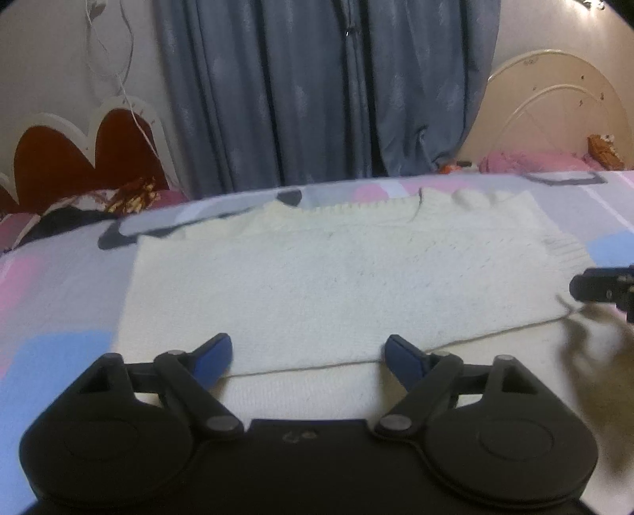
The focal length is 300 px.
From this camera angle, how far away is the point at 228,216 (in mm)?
288

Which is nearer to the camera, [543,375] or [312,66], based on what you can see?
[543,375]

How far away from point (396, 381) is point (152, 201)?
116.6 cm

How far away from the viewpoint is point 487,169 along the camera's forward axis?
3.624 ft

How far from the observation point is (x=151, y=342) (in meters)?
0.181

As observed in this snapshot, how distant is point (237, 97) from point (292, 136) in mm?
260

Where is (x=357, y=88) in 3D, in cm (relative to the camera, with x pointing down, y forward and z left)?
(-67.1, 94.5, -17.7)

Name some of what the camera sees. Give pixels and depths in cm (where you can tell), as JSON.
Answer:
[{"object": "patterned bedsheet", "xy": [52, 277]}, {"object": "cream knitted sweater", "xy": [337, 277], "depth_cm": 21.2}]

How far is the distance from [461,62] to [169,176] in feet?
4.234

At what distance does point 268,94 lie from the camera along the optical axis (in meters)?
0.929

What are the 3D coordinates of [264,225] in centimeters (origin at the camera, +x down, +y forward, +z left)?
(-4.1, 27.3, 4.3)

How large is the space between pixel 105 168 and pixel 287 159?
0.802m

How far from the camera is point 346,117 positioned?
3.418ft

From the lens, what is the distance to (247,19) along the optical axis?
0.725 metres

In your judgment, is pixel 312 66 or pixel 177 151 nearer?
pixel 312 66

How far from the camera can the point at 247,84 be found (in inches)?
34.81

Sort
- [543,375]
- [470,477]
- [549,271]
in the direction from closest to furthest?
1. [470,477]
2. [543,375]
3. [549,271]

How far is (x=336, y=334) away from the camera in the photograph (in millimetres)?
176
